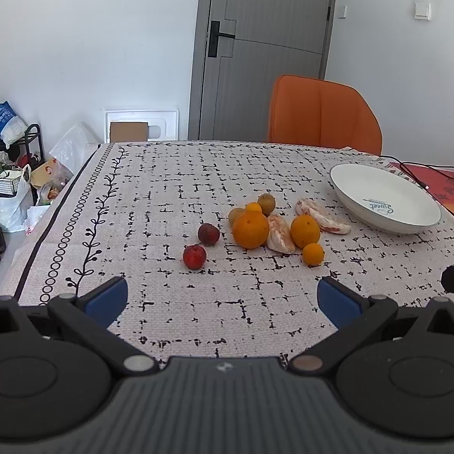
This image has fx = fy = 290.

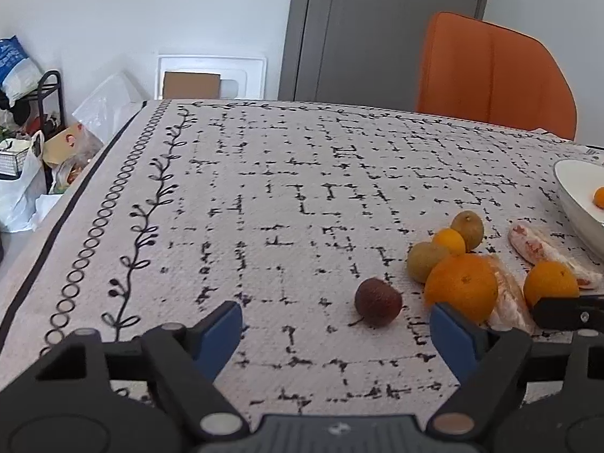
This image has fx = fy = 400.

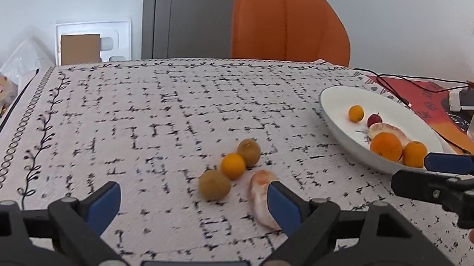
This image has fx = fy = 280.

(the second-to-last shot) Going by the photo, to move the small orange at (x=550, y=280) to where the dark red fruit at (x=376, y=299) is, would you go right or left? left
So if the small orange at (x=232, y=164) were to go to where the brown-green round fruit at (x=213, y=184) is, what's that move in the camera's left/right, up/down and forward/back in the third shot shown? left 1.9 cm; down 1.3 cm; back 2.6 cm
